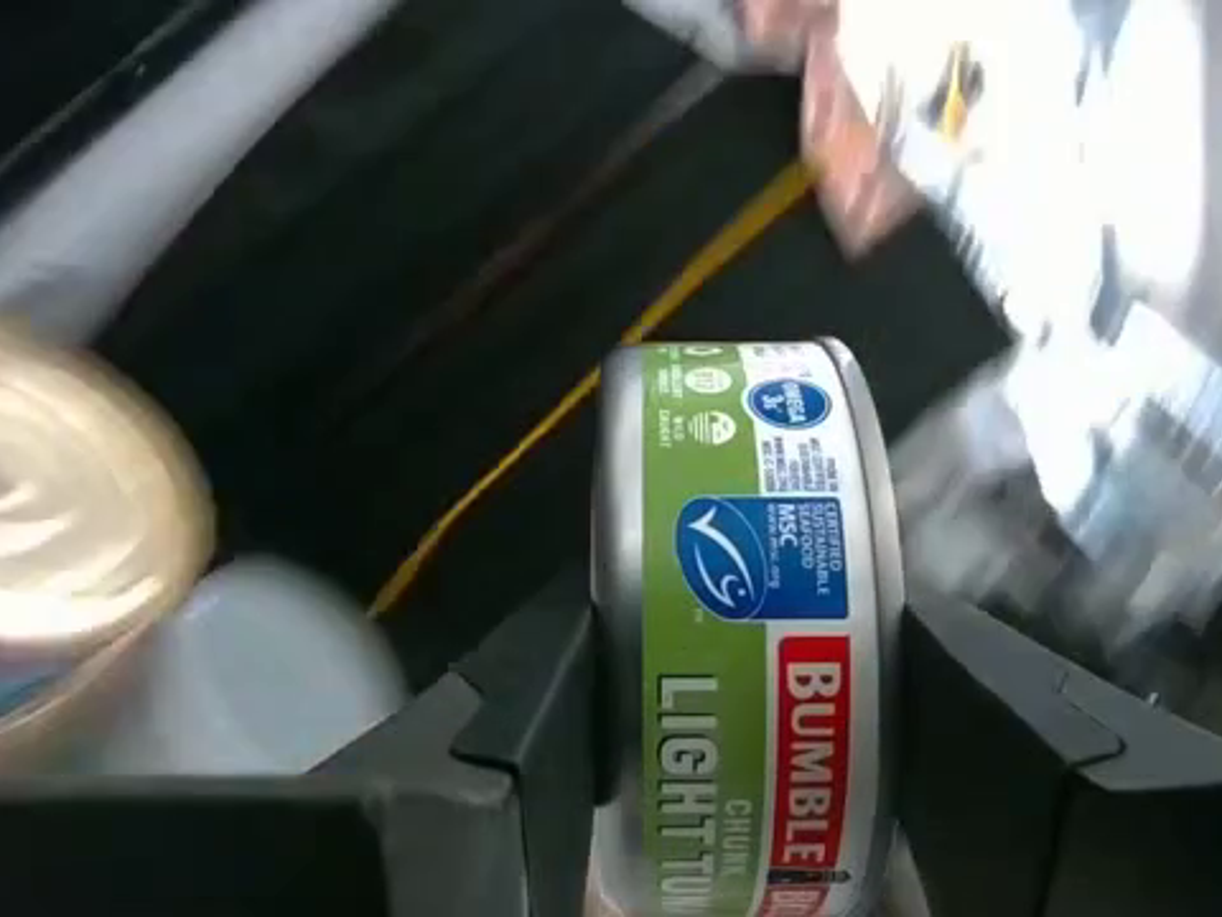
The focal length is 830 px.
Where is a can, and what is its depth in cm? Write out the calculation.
Position in the image: (747, 556)
Edge pixels: (602, 627), (897, 627)
Size in pixels = 897 - 602 = 295 px
Physical size ≈ 3.1 cm
Distance = focal length · physical size / size in pixels = 830 · 3.1 / 295 = 8.7 cm
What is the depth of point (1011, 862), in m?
0.066
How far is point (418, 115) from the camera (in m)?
1.105
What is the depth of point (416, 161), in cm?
112.9
